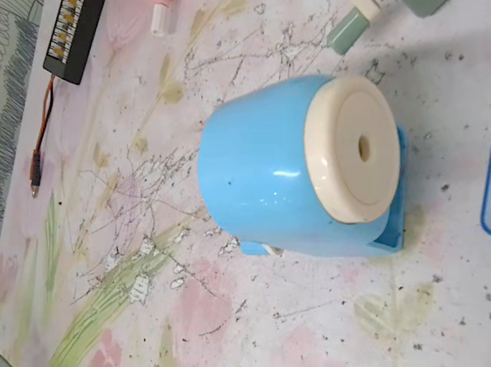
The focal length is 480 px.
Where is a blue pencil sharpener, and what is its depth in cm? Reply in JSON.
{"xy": [301, 147], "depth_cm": 16.1}
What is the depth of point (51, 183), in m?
0.52
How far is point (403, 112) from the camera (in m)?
0.23
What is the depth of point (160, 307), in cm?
34.8
